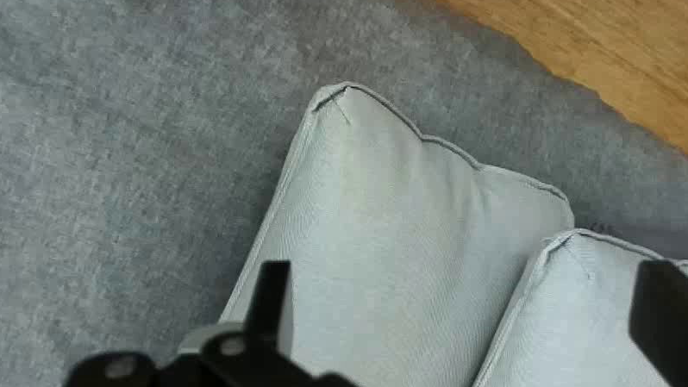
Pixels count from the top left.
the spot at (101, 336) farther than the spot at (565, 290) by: 20.2 cm
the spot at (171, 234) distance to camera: 74.4 cm
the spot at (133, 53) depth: 69.0 cm
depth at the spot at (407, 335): 62.8 cm
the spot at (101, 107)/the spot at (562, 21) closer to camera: The spot at (101, 107)
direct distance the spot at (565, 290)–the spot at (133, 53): 50.5 cm
